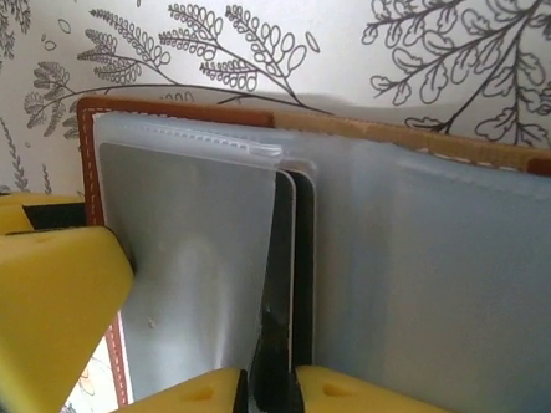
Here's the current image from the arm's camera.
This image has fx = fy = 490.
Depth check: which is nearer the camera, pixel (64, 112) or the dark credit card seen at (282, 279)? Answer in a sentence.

Weighing pixel (64, 112) against the dark credit card seen at (282, 279) for camera distance, the nearer is the dark credit card seen at (282, 279).

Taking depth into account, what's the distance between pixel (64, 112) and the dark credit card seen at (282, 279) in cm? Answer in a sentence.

Between pixel (64, 112) and the dark credit card seen at (282, 279), the distance is 9.0 cm.

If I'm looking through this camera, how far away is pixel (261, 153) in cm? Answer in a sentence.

The distance between the lens and pixel (261, 153) is 8.1 cm.

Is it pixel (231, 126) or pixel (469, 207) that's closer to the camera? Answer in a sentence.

When pixel (231, 126) and pixel (469, 207) are compared by distance to the camera, the closer is pixel (469, 207).

